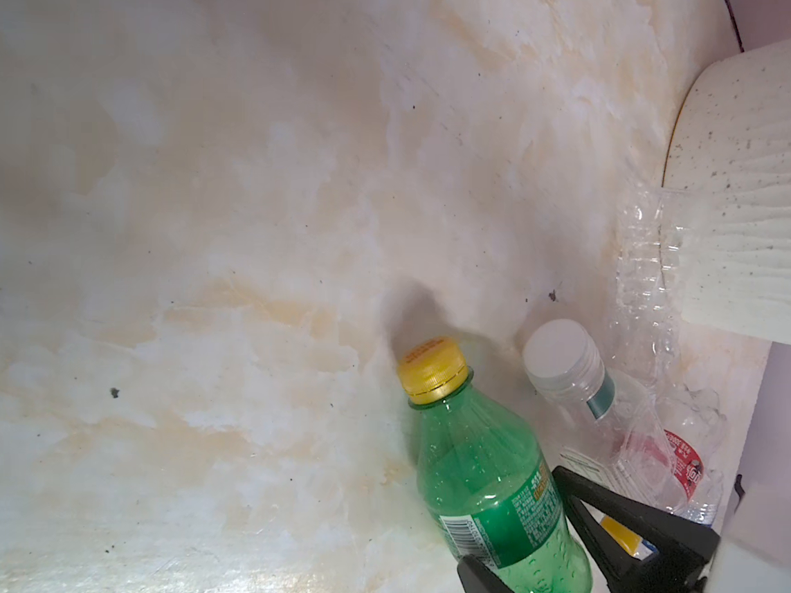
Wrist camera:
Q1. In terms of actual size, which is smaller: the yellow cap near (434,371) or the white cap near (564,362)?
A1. the yellow cap

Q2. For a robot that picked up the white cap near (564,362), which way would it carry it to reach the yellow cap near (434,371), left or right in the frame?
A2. left

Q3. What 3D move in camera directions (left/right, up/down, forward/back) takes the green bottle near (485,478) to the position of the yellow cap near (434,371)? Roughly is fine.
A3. 2 cm to the left; 4 cm up; 0 cm back

